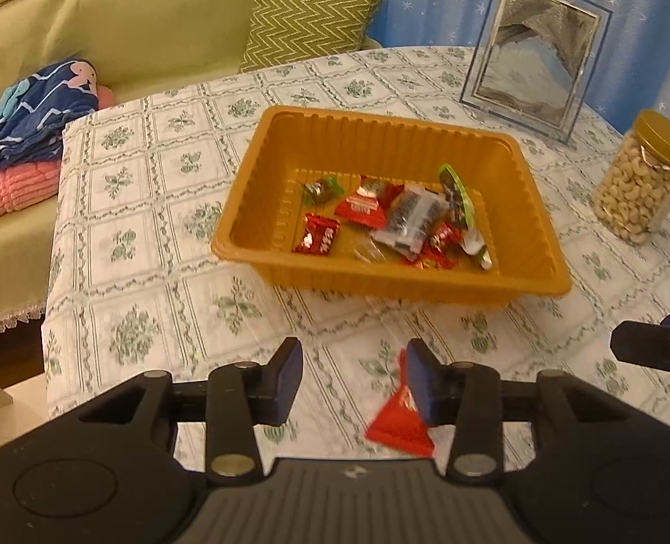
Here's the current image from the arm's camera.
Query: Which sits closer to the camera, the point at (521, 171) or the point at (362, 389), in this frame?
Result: point at (362, 389)
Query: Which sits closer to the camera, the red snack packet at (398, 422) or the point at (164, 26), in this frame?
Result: red snack packet at (398, 422)
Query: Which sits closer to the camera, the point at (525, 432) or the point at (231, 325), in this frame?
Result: point at (525, 432)
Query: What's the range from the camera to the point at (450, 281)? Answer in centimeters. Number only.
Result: 27.8
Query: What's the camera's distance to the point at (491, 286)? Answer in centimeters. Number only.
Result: 27.9
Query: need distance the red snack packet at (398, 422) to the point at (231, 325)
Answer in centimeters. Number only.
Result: 14.7
